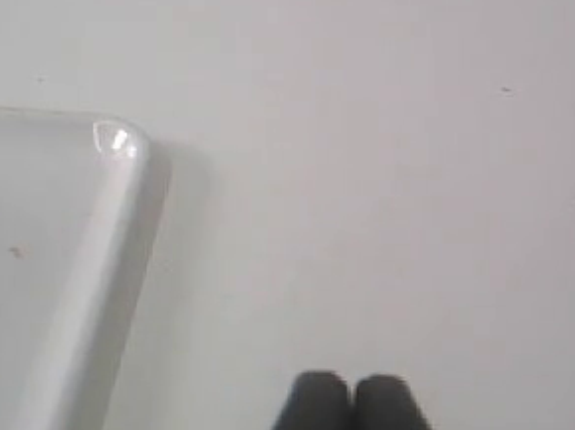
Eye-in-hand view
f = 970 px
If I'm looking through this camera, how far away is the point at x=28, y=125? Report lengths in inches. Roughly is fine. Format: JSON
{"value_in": 18}

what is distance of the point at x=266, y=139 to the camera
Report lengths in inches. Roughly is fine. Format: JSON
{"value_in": 19}

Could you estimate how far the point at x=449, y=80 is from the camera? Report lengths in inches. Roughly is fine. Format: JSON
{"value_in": 21}

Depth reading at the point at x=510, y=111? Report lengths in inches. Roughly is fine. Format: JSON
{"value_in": 20}

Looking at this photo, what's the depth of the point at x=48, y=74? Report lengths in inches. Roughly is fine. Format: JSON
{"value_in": 20}

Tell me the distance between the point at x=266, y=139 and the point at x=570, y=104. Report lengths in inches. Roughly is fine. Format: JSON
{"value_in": 7}

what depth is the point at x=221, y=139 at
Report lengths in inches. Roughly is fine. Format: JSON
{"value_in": 18}

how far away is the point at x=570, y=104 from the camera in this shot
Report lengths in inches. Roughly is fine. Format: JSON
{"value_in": 20}

